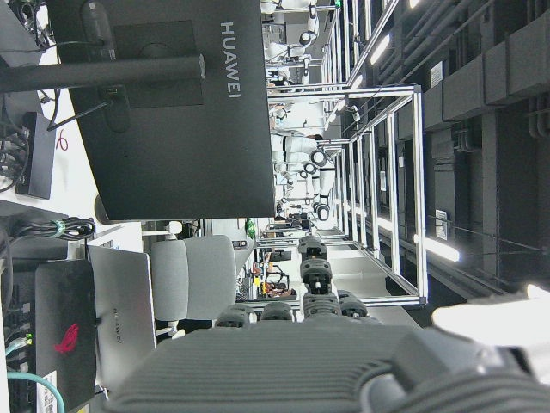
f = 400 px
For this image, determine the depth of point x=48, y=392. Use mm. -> 610 millimeters
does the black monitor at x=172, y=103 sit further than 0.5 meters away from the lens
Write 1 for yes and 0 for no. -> 1
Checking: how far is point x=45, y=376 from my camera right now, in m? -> 0.636 meters
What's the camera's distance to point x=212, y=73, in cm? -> 61.1 centimeters
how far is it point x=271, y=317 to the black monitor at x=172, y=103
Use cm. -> 53.2 centimeters
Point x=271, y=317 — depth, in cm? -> 18.1 centimeters
